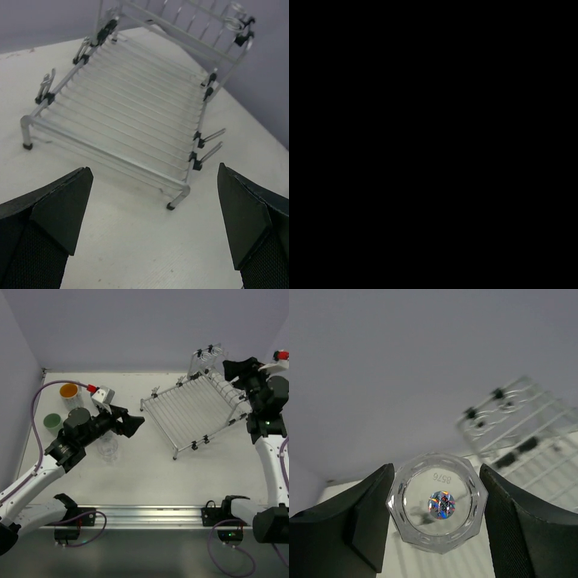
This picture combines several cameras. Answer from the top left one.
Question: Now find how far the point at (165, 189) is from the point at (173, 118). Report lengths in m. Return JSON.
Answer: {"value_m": 0.203}

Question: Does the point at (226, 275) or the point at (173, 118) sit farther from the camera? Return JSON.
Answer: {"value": "point at (173, 118)"}

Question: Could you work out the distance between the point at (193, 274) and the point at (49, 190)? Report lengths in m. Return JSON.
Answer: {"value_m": 0.392}

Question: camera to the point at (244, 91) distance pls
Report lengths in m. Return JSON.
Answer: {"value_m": 0.753}

